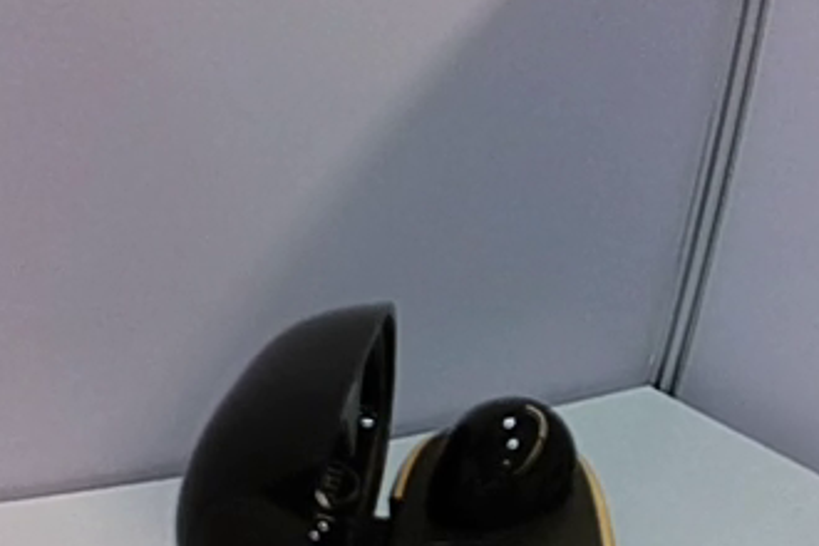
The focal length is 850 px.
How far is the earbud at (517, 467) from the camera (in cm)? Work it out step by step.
True size ~ 1.3 cm
Endpoints: (440, 455), (574, 477)
Apparent size = sqrt((574 - 440)**2 + (477 - 455)**2) = 136 px
Distance from the camera = focal length * true size / apparent size = 850 * 1.3 / 136 = 8.1 cm
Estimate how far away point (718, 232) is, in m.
1.021
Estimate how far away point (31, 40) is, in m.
0.473
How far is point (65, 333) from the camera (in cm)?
54.8
